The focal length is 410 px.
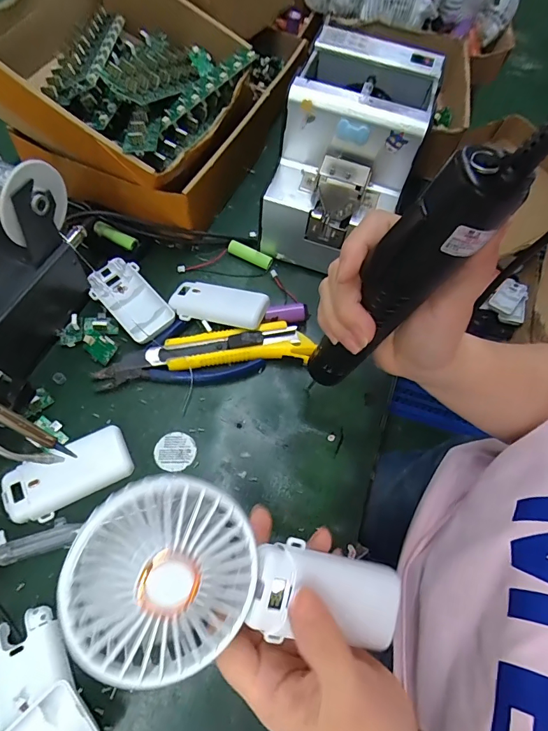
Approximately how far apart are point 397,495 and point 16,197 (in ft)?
1.456

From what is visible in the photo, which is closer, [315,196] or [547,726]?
[547,726]

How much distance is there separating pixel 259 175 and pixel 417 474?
40.4cm

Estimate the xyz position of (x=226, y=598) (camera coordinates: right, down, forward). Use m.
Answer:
(-0.023, 0.111, 0.198)

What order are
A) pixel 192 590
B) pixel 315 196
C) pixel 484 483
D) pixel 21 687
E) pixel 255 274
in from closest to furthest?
pixel 192 590 → pixel 21 687 → pixel 484 483 → pixel 315 196 → pixel 255 274

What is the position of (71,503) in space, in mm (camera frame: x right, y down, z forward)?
(-158, 107, 322)

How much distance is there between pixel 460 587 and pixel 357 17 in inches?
28.08

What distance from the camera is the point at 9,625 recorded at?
283mm

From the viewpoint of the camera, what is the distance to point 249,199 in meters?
0.495

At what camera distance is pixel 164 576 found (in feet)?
0.607

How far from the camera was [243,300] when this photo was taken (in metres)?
0.396

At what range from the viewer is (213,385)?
0.379m

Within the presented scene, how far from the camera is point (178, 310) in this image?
0.394 metres

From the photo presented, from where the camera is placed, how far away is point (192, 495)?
19.9cm

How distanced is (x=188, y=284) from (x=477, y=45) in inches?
25.25

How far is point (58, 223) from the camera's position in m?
0.339

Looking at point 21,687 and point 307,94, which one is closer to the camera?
point 21,687

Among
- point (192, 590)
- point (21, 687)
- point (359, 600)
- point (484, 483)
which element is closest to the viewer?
point (192, 590)

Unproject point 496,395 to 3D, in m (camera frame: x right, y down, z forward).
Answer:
(0.174, 0.023, 0.323)

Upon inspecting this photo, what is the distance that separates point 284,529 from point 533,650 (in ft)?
0.551

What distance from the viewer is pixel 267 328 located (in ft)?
1.294

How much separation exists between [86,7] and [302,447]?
51.5 cm

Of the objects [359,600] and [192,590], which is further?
[359,600]
